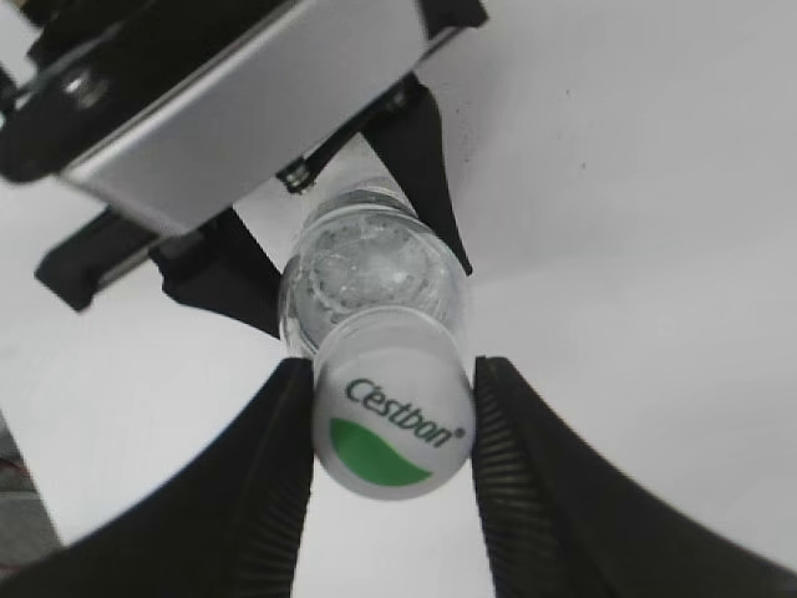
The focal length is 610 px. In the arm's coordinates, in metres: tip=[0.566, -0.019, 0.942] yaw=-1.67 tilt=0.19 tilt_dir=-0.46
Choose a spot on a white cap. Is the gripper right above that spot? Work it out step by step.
White cap: at (392, 422)
Spot straight below the gripper: (395, 404)
Error right in the image: about -0.001 m
Error up in the image: about 0.002 m
Image right, in the arm's axes = (cos(yaw), sin(yaw)) = (cos(-1.67), sin(-1.67)) = (-0.099, -0.995)
Image up, in the arm's axes = (-sin(yaw), cos(yaw)) = (0.995, -0.099)
Move = error right * image right + error up * image up = -0.001 * (-0.099, -0.995) + 0.002 * (0.995, -0.099) = (0.002, 0.001) m
Target = tip + move = (0.566, -0.019) + (0.002, 0.001) = (0.568, -0.018) m
Length of the move = sqrt(0.002^2 + 0.001^2) = 0.002 m
Lined up (within 0.02 m)? 0.002 < 0.02, so yes
